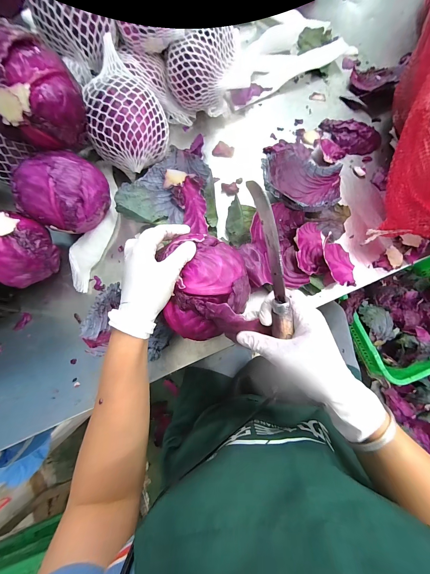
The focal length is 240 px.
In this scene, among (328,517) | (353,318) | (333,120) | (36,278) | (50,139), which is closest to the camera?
(328,517)

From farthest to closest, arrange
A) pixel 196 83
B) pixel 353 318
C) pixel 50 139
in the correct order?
pixel 353 318 → pixel 196 83 → pixel 50 139

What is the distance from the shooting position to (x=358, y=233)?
1.404 ft

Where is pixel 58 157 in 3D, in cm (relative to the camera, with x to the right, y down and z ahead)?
(-22.0, -18.2, 33.2)

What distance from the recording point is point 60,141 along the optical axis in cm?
33.7

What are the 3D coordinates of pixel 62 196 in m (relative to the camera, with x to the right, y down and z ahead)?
(-0.212, -0.126, 0.329)

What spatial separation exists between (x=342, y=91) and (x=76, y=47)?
511 millimetres

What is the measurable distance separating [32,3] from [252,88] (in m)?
0.38

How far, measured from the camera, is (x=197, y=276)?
0.28m

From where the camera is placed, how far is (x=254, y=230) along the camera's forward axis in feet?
1.29

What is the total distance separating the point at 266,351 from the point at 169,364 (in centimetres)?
20.5

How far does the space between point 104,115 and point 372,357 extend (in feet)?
3.46

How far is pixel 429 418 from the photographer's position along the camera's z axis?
0.99 meters

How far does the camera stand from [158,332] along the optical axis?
1.216ft

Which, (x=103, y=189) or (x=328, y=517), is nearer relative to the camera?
(x=328, y=517)

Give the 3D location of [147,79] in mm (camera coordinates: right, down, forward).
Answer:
(-123, -375, 427)

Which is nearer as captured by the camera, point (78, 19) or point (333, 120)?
point (78, 19)

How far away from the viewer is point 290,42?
0.53 m

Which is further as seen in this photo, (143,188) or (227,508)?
(143,188)

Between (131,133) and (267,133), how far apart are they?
27.9 centimetres

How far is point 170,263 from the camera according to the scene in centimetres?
26.5

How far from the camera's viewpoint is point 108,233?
16.99 inches

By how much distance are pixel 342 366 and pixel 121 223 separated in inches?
17.21
